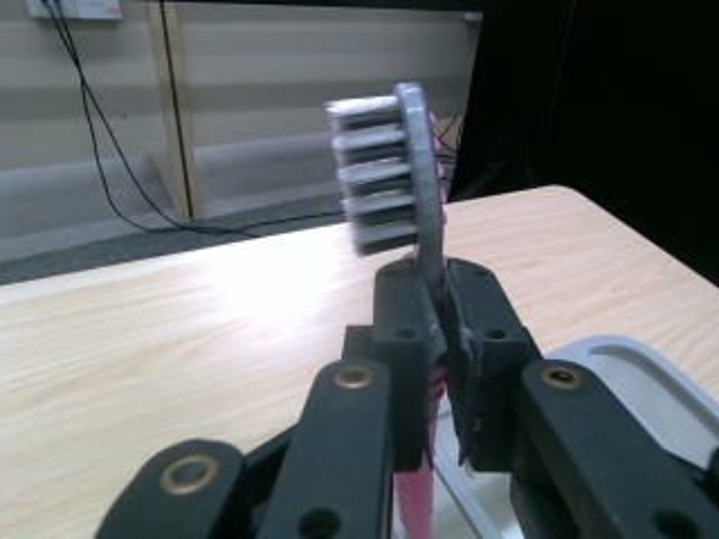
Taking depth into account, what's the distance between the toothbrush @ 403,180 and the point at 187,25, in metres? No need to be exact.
1.4 meters
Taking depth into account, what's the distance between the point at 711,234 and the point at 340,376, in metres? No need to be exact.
1.2 meters
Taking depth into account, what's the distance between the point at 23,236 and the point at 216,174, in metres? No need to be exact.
0.6 meters
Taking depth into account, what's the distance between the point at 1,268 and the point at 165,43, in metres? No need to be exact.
0.7 meters
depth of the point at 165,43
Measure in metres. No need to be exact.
1.2 meters
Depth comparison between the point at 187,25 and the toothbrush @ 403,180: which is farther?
the point at 187,25
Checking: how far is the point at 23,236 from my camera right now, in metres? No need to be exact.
1.4 meters
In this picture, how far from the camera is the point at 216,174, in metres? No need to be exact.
1.6 meters
